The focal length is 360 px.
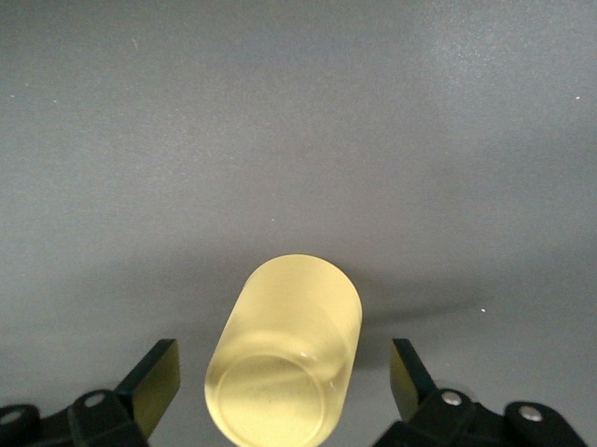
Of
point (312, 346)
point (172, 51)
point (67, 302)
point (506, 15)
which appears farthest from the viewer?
point (67, 302)

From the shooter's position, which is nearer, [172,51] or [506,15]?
[506,15]

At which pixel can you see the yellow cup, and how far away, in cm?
[284, 368], 13.6 cm

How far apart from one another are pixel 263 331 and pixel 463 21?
18.2 cm

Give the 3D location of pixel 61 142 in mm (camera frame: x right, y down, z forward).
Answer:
(-147, -51, 219)

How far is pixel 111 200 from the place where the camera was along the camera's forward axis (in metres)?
0.223

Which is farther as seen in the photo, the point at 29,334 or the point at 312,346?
the point at 29,334

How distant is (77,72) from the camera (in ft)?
0.690

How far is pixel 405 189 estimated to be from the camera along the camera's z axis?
0.203m

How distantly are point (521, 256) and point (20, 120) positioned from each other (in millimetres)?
309

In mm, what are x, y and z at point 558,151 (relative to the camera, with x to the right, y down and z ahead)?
(137, -39, 191)

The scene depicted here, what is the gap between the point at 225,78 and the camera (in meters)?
0.202

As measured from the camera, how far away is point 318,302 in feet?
0.558

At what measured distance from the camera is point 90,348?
0.244 metres

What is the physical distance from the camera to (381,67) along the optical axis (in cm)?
19.2

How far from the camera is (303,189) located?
0.686 ft

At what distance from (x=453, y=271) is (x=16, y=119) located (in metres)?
0.279

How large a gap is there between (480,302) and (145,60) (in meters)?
0.239
